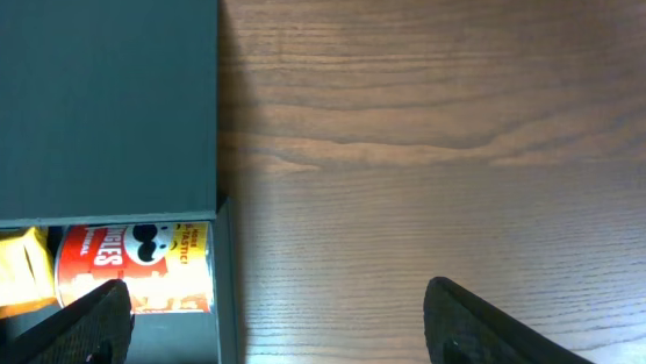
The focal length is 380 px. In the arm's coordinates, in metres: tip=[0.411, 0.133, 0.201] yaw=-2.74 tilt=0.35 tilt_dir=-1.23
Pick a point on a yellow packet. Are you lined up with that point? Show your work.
Yellow packet: at (11, 252)
Where the gripper would land: (267, 192)
Offset right in the image ≈ -0.188 m
Offset up in the image ≈ -0.040 m
Image right, in the arm's axes = (cos(yaw), sin(yaw)) = (cos(-2.74), sin(-2.74)) = (-0.920, -0.391)
Image up, in the arm's axes = (-sin(yaw), cos(yaw)) = (0.391, -0.920)
Move = offset right * image right + offset up * image up = -0.188 * (-0.920, -0.391) + (-0.040) * (0.391, -0.920) = (0.157, 0.110) m
Target = tip + move = (0.411, 0.133) + (0.157, 0.110) = (0.568, 0.243) m
Length of the move = sqrt(0.157^2 + 0.110^2) = 0.192 m
Lined up (within 0.02 m)? 0.192 >= 0.02, so no
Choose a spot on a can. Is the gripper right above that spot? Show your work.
Can: at (150, 254)
Where the gripper would land: (267, 192)
Offset right in the image ≈ -0.075 m
Offset up in the image ≈ -0.030 m
Image right, in the arm's axes = (cos(yaw), sin(yaw)) = (cos(-2.74), sin(-2.74)) = (-0.920, -0.391)
Image up, in the arm's axes = (-sin(yaw), cos(yaw)) = (0.391, -0.920)
Move = offset right * image right + offset up * image up = -0.075 * (-0.920, -0.391) + (-0.030) * (0.391, -0.920) = (0.057, 0.057) m
Target = tip + move = (0.411, 0.133) + (0.057, 0.057) = (0.468, 0.190) m
Length of the move = sqrt(0.057^2 + 0.057^2) = 0.081 m
Lined up (within 0.02 m)? 0.081 >= 0.02, so no
